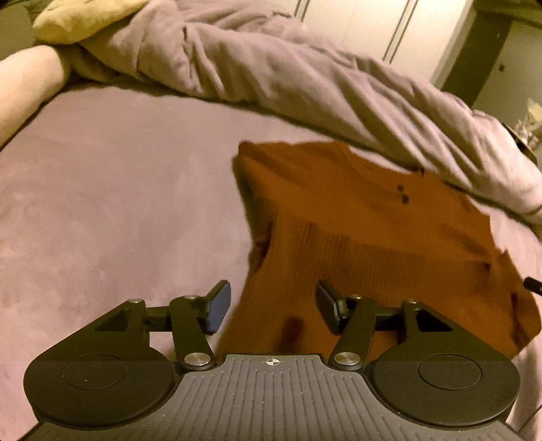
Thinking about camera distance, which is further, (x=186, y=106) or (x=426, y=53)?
(x=426, y=53)

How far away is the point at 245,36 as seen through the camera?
1.243 feet

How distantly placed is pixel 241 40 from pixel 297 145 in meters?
0.236

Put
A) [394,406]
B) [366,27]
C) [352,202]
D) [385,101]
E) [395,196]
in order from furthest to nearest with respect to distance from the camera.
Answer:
[366,27] > [385,101] > [395,196] > [352,202] > [394,406]

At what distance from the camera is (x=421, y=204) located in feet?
1.124

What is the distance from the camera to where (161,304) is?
0.563ft

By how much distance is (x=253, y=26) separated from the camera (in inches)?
21.03

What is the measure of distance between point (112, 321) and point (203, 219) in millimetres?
167

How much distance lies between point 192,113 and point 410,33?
211.3 centimetres

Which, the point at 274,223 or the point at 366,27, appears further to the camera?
the point at 366,27

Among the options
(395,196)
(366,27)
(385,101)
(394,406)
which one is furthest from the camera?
(366,27)

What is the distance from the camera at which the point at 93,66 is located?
13.91 inches

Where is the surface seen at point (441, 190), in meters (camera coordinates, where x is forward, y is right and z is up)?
(0.392, 0.316, 0.063)

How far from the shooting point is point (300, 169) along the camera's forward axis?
30.5 cm

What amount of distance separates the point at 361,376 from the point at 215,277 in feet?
0.534

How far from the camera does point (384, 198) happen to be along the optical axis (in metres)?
0.329

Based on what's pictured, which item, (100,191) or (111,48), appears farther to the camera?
(111,48)

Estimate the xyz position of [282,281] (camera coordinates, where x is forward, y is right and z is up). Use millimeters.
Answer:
(195, 8, -45)

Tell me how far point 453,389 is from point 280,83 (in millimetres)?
439

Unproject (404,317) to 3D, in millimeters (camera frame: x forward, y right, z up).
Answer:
(79, 49, -34)

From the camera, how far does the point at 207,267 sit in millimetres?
206

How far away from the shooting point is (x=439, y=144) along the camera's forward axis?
1.323 ft

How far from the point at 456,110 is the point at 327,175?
0.365 metres
